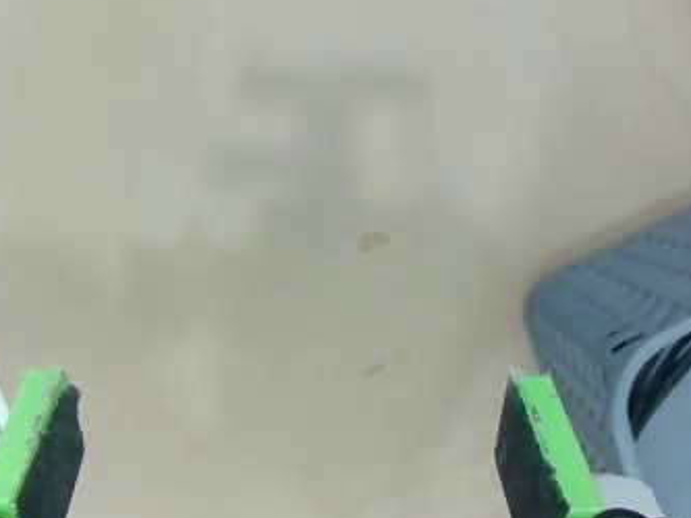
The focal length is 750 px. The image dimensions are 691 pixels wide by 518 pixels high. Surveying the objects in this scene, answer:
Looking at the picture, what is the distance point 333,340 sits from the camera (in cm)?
33.6

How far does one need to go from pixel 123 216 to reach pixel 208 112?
59 mm

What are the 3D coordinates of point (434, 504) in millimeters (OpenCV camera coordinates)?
(43, 121, 355)

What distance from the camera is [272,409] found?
34.0 cm

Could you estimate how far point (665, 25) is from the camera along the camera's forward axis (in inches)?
12.62

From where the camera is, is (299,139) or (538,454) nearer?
(538,454)

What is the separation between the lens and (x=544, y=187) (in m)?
0.33

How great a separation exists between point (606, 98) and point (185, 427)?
0.805 feet

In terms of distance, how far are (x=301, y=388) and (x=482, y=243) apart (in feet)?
0.34

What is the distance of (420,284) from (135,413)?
0.14 m

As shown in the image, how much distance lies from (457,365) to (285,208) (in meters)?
0.11

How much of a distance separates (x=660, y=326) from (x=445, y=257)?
127mm

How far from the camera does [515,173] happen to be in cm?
32.8

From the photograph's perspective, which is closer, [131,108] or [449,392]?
[131,108]

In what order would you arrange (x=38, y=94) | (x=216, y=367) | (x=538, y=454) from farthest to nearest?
(x=216, y=367), (x=38, y=94), (x=538, y=454)

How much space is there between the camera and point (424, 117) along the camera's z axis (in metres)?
0.32

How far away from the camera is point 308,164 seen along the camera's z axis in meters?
0.32

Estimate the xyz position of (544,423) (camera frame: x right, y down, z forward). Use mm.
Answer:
(31, 27, 115)

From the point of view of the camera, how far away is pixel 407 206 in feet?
1.07

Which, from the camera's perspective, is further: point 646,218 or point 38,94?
point 646,218

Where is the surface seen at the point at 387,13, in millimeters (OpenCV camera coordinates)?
(18, -105, 311)

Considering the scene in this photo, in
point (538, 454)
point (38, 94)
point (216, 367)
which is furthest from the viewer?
point (216, 367)

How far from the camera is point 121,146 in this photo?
1.029 feet
